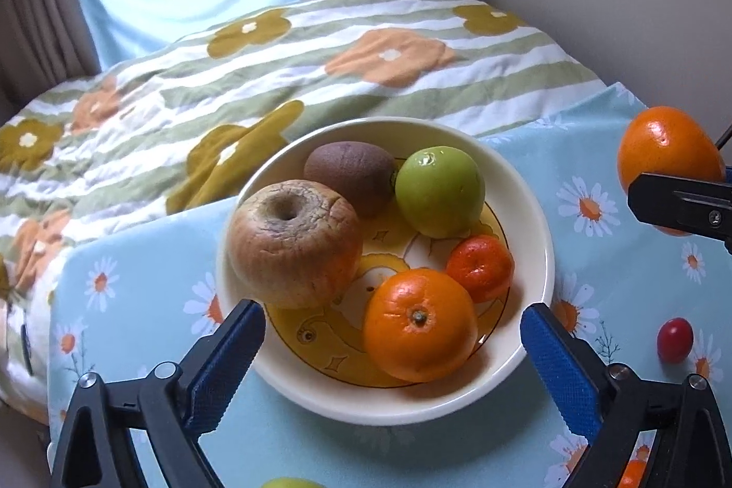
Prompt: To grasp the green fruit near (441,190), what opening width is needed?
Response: 5.1 cm.

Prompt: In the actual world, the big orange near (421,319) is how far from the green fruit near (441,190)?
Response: 7.2 cm.

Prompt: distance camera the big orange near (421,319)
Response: 13.5 cm.

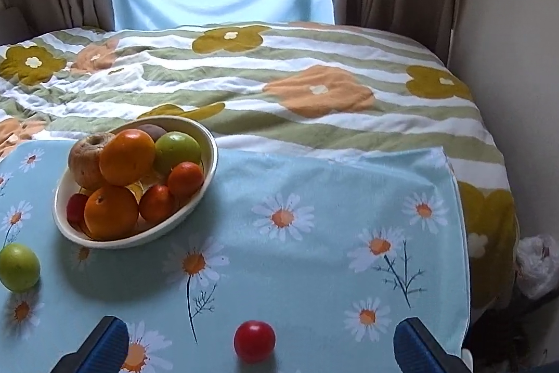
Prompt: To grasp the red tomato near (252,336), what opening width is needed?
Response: 3.1 cm.

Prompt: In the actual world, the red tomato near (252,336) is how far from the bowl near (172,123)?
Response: 27.9 cm.

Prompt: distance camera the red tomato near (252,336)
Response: 22.3 cm.

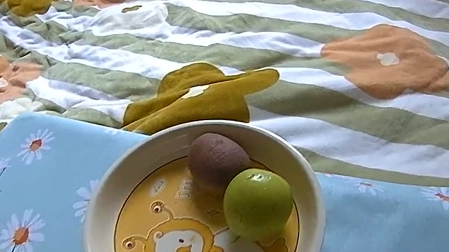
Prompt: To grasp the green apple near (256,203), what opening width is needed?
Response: 5.2 cm.

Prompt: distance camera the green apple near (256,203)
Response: 26.5 cm.

